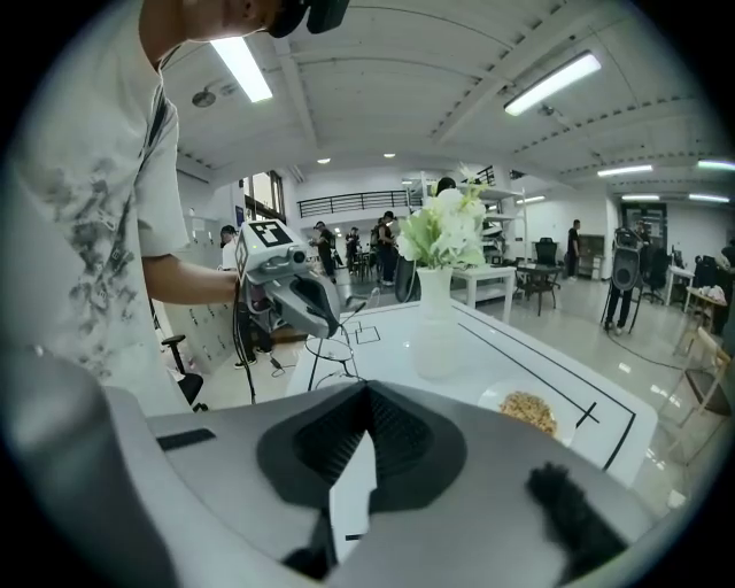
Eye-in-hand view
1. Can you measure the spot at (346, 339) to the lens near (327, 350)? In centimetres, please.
I'd say 7.3 cm.
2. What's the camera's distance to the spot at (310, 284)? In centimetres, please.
Somewhere near 24.7 cm.
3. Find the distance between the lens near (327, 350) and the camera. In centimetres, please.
Close to 47.2 cm.
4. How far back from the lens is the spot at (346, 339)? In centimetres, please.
The spot at (346, 339) sits about 52.3 cm away.
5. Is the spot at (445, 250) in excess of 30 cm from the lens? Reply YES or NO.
NO
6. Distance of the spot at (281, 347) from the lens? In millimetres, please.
Its depth is about 2164 mm.
